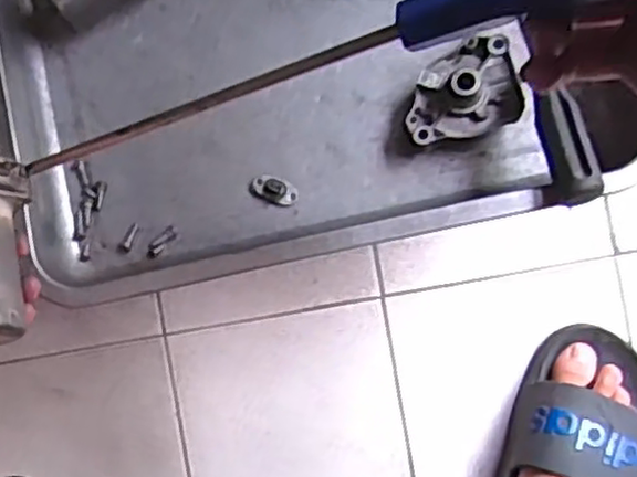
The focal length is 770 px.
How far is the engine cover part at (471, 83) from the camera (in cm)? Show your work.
Edge pixels: (403, 121), (522, 89)
Actual size ≈ 7.6 cm
Apparent size = √((522 - 403)² + (121 - 89)²) = 123 px
Distance = focal length · actual size / apparent size = 770 · 7.6 / 123 = 47.6 cm
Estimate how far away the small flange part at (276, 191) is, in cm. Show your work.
Edge pixels: (251, 180), (297, 200)
Actual size ≈ 3.3 cm
Apparent size = √((297 - 251)² + (200 - 180)²) = 50 px
Distance = focal length · actual size / apparent size = 770 · 3.3 / 50 = 50.8 cm
